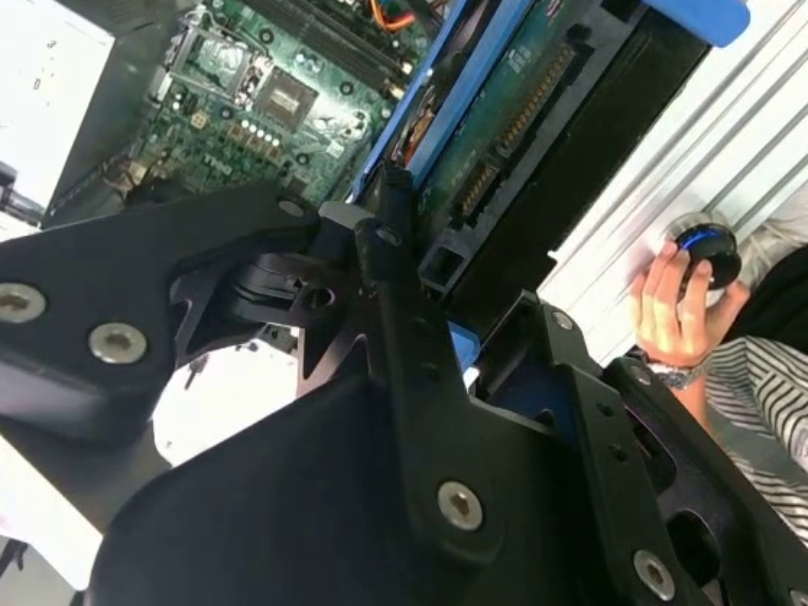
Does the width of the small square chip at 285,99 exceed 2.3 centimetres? Yes.
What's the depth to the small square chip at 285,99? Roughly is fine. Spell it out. Forty-eight centimetres.
